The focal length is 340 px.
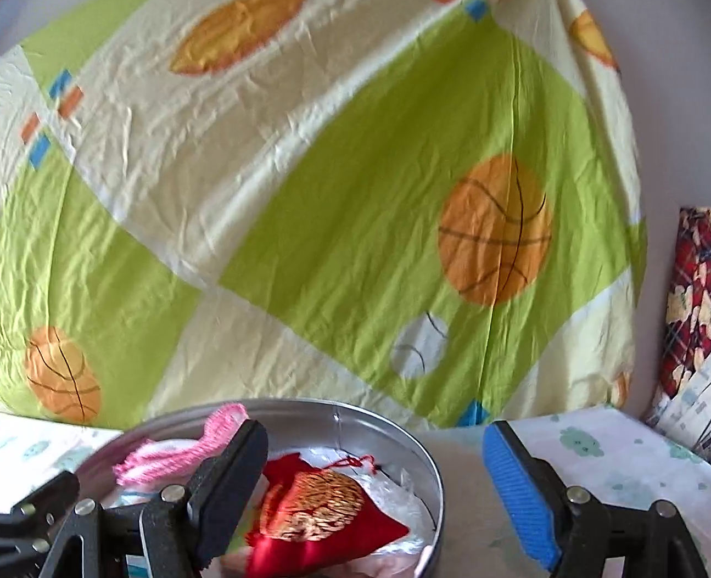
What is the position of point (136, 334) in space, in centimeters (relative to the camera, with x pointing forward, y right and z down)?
(31.2, -24.1, 4.1)

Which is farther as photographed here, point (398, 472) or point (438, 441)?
point (438, 441)

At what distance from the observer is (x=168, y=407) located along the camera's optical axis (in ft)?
1.128

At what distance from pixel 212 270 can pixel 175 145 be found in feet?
0.458

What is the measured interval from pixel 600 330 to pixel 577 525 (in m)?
0.358

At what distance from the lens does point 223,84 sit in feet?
0.931

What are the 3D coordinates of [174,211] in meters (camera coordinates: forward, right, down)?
(0.296, -0.179, -0.082)

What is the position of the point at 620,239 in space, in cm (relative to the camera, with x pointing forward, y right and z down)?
(30.2, 30.5, -7.0)

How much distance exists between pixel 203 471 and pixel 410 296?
28.5 cm

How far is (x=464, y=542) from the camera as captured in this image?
179 millimetres

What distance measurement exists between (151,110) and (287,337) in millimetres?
297

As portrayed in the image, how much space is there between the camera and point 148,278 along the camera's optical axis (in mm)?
301

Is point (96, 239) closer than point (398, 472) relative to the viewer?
No

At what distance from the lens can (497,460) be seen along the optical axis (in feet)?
0.304

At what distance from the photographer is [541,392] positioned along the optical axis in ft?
1.156

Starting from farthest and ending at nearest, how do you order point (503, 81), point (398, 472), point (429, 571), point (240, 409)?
point (503, 81)
point (398, 472)
point (240, 409)
point (429, 571)

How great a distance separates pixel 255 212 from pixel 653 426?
2.078 ft

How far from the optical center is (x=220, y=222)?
0.304 m

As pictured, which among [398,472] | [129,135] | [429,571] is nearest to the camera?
[429,571]

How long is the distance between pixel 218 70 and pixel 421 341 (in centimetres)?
36.6

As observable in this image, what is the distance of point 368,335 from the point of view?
345mm

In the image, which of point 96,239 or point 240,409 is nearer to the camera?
point 240,409

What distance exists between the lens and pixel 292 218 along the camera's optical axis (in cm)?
31.7
